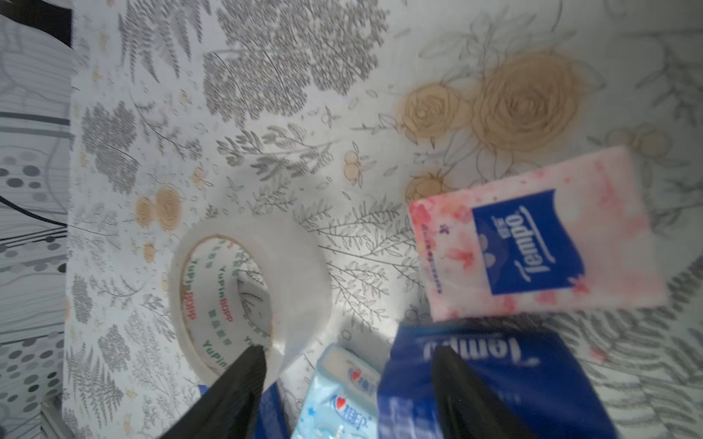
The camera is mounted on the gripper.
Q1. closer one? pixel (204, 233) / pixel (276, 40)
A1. Comparing pixel (204, 233) with pixel (276, 40), the nearer to the camera is pixel (204, 233).

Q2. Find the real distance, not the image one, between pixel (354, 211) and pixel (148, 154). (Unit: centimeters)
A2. The distance from pixel (354, 211) to pixel (148, 154) is 22.6 centimetres.

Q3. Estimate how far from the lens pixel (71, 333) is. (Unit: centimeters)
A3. The range from the camera to pixel (71, 333) is 34.2 centimetres.

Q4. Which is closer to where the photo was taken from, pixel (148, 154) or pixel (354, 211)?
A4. Of pixel (148, 154) and pixel (354, 211), the camera is closer to pixel (354, 211).

